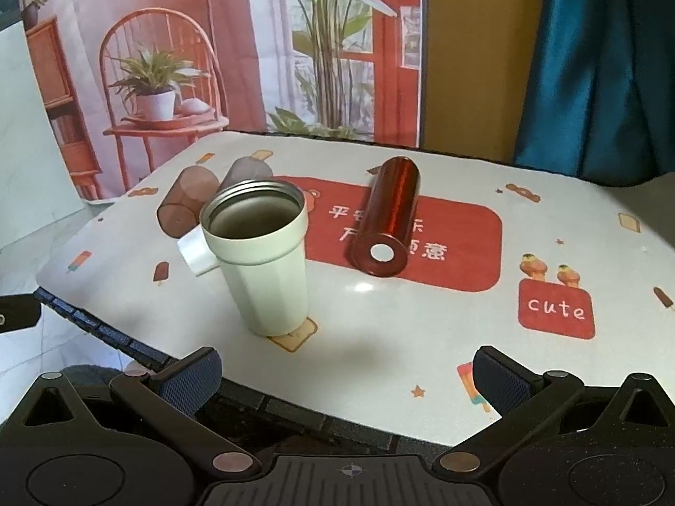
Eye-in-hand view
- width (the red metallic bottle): 0.062 meters
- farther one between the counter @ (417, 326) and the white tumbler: the counter
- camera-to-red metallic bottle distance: 0.428 meters
